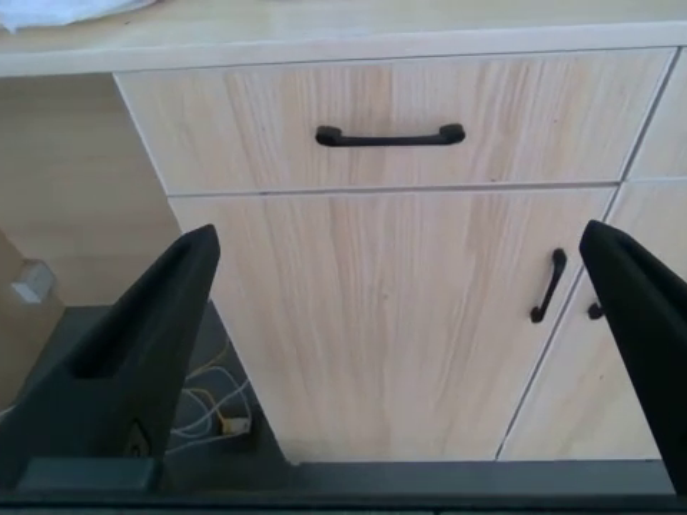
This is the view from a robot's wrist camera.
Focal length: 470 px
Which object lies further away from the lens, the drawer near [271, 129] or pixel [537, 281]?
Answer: pixel [537, 281]
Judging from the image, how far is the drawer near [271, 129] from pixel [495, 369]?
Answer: Best guess: 62.4 centimeters.
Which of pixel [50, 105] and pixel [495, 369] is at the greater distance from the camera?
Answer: Looks like pixel [50, 105].
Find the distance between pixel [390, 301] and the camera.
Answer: Looks like 65.2 centimeters.
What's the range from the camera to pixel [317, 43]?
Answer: Maybe 36.8 centimeters.
